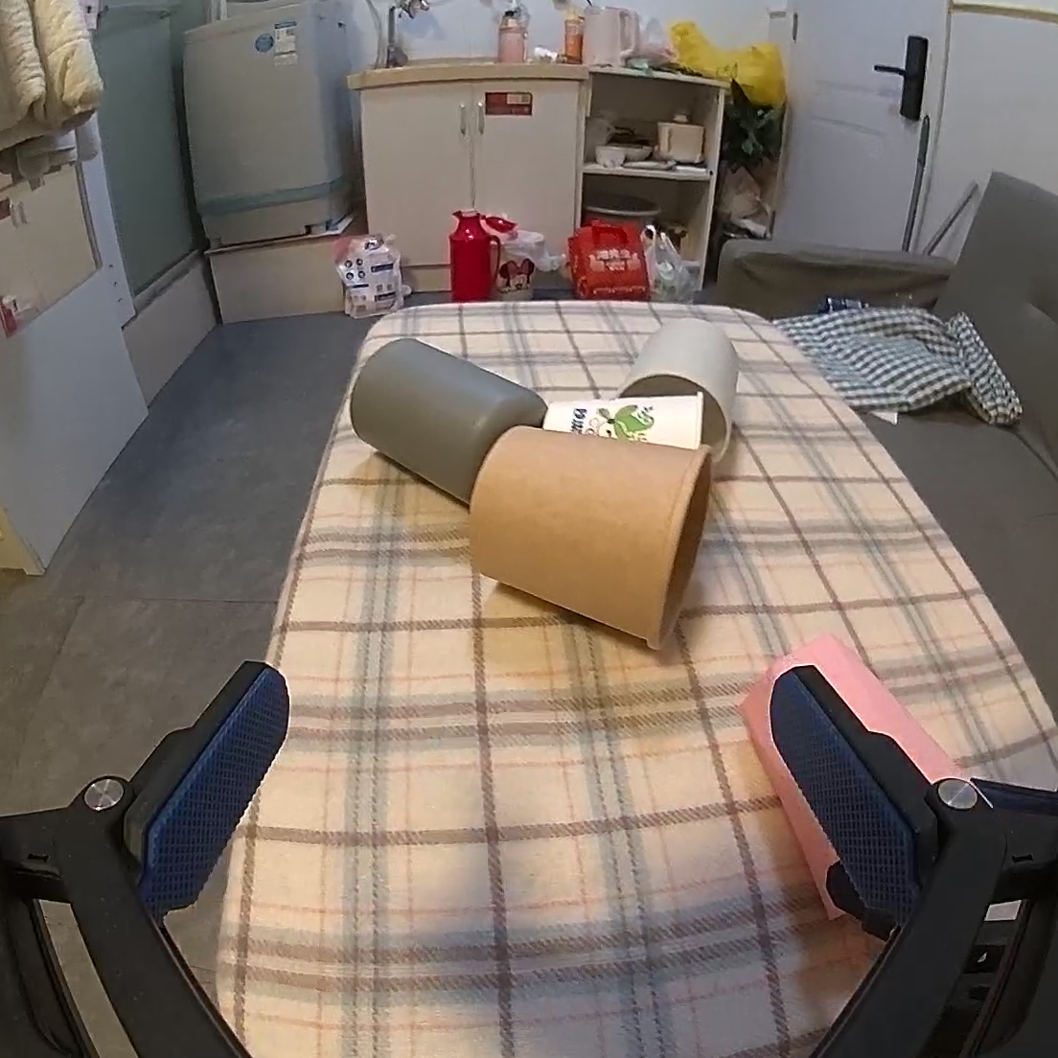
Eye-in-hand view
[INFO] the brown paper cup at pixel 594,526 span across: 7 cm
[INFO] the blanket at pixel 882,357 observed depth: 87 cm
